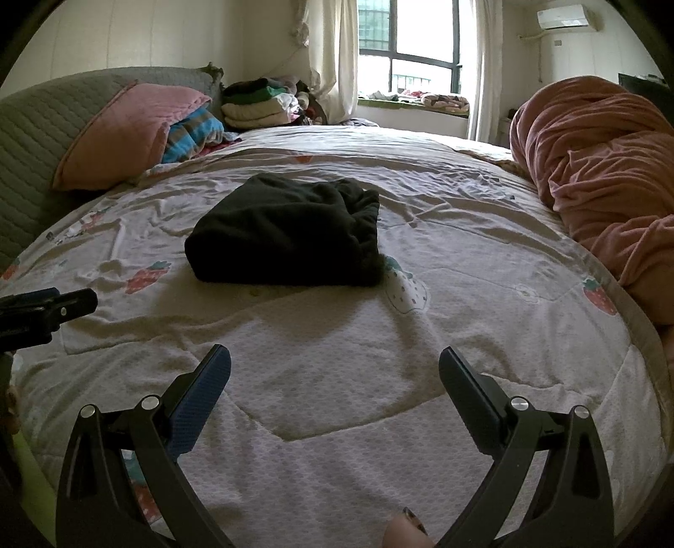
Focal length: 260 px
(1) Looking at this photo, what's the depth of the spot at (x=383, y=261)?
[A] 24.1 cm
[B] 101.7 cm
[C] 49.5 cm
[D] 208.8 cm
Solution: [A] 24.1 cm
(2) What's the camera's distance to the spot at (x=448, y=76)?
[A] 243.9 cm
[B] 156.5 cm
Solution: [A] 243.9 cm
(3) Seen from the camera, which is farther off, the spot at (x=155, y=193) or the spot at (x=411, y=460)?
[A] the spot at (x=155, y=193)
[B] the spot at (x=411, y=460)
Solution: [A] the spot at (x=155, y=193)
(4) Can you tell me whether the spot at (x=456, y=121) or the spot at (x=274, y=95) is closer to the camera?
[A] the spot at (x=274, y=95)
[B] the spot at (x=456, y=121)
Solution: [A] the spot at (x=274, y=95)
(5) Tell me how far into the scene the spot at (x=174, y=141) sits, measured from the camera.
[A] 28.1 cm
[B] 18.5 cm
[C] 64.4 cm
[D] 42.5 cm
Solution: [C] 64.4 cm
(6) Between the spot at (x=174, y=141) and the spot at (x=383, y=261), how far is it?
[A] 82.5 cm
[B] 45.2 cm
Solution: [A] 82.5 cm
